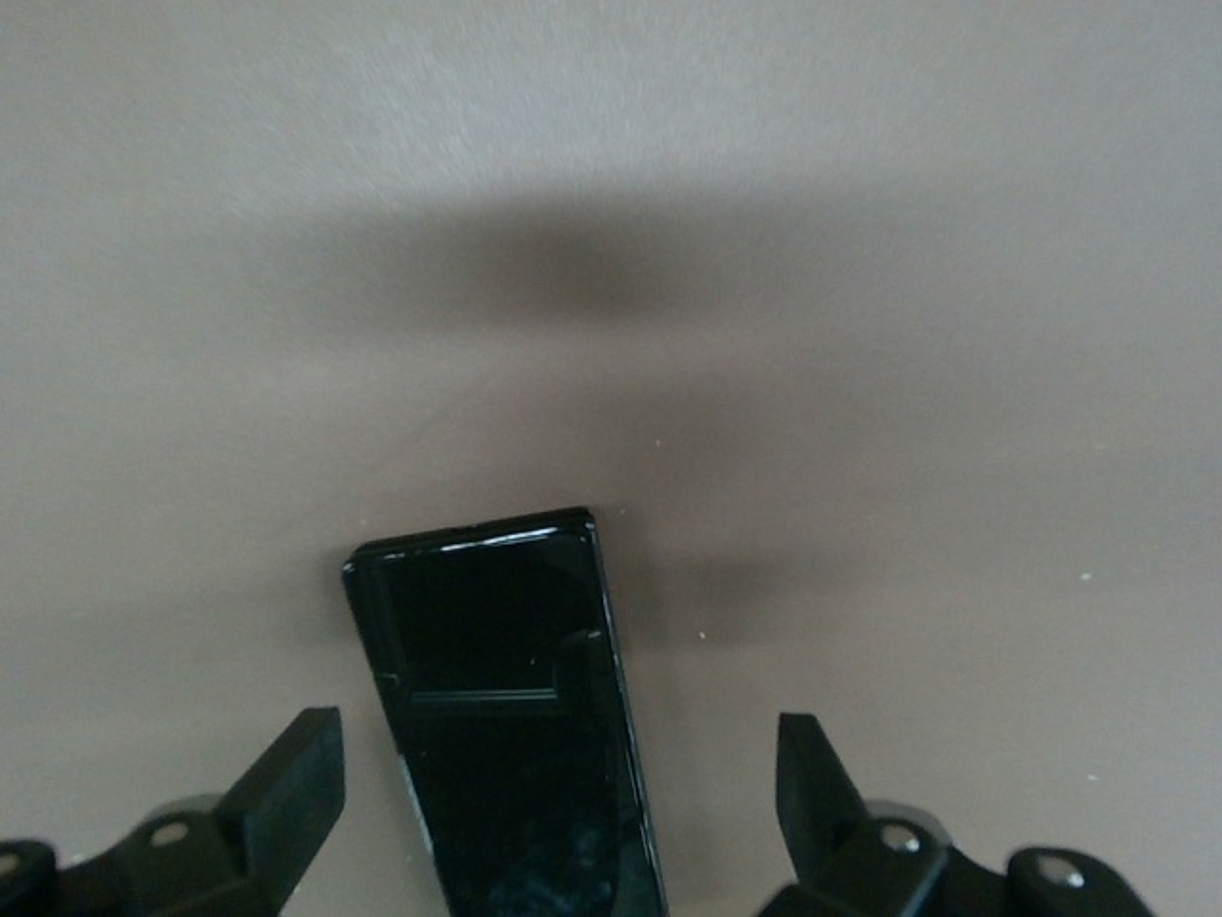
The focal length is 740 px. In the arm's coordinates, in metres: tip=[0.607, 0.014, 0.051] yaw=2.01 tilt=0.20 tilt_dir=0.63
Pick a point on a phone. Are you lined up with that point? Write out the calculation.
Phone: pixel (505, 725)
Spot straight below the gripper: (569, 625)
Gap right in the picture ~ -0.020 m
Gap up in the picture ~ -0.034 m
Picture right, in the arm's axes = (cos(yaw), sin(yaw)) = (cos(2.01), sin(2.01)) = (-0.425, 0.905)
Picture up, in the arm's axes = (-sin(yaw), cos(yaw)) = (-0.905, -0.425)
Move = gap right * picture right + gap up * picture up = -0.020 * (-0.425, 0.905) + (-0.034) * (-0.905, -0.425) = (0.039, -0.004) m
New position = tip + move = (0.607, 0.014) + (0.039, -0.004) = (0.646, 0.010) m
Length of the move = sqrt(0.039**2 + (-0.004)**2) = 0.039 m
Lined up (within 0.02 m)? 0.039 >= 0.02, so no
